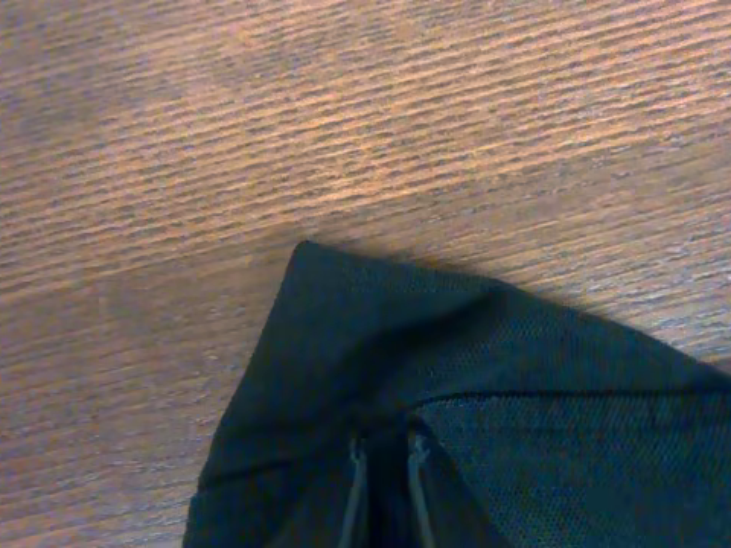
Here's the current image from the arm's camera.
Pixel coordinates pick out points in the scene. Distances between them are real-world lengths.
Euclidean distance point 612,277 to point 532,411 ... 3.2 centimetres.
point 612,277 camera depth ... 10.0 centimetres.
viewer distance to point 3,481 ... 11.6 centimetres.
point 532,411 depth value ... 10.0 centimetres.
